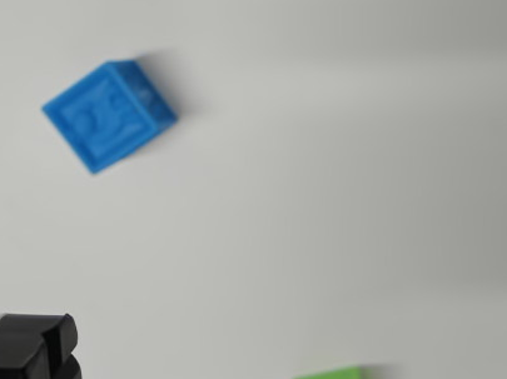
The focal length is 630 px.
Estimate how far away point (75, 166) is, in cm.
46.3
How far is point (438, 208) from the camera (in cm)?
46.9
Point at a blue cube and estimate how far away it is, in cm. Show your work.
Pixel: (114, 110)
Opposite edges: (69, 142), (152, 84)
Apparent size = √((152 - 69)² + (142 - 84)²) = 101 px
Real size ≈ 6.7 cm
Distance = focal length × real size / apparent size = 630 × 6.7 / 101 = 41.8 cm
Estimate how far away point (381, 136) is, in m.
0.460
